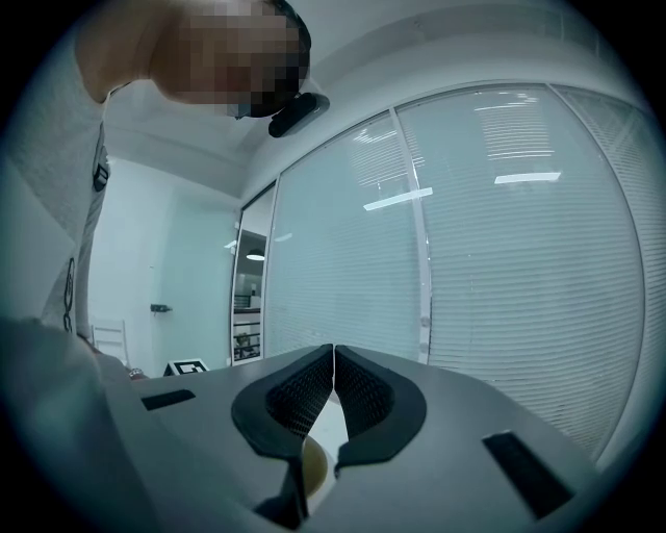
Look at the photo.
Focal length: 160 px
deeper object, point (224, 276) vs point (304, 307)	Point (224, 276).
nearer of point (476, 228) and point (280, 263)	Point (476, 228).
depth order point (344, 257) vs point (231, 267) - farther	Point (231, 267).
